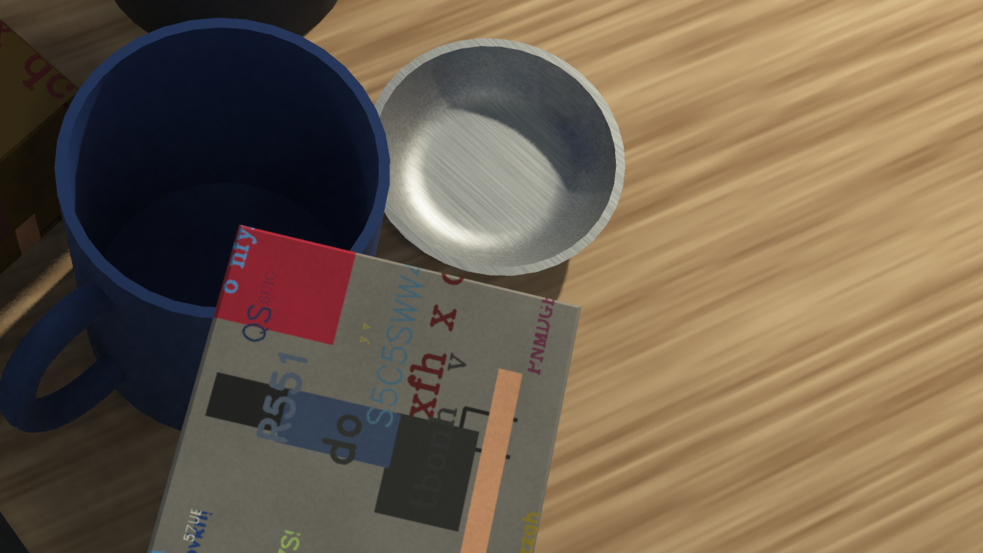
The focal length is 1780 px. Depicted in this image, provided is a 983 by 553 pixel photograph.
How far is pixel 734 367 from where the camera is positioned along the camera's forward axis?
0.583m

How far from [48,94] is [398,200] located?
0.396ft

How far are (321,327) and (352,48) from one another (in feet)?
0.937

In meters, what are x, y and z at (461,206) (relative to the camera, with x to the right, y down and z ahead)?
(-0.010, -0.023, 0.586)

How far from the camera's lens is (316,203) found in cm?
56.8

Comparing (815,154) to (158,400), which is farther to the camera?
(815,154)

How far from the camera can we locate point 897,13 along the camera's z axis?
64.3 cm

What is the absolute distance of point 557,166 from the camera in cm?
59.7

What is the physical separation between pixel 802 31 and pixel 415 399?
1.129ft

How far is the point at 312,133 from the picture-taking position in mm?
527

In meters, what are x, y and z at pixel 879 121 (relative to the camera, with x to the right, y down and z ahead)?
(0.136, -0.054, 0.625)

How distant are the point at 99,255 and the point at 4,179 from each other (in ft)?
0.239

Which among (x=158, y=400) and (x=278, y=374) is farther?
(x=158, y=400)

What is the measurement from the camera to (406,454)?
0.329m

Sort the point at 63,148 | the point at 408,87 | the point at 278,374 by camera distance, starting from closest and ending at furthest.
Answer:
the point at 278,374
the point at 63,148
the point at 408,87

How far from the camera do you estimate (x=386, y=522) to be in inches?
12.74

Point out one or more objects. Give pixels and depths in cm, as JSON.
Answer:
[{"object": "mug", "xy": [183, 197], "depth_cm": 57.4}]

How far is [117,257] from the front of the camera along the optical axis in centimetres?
56.4
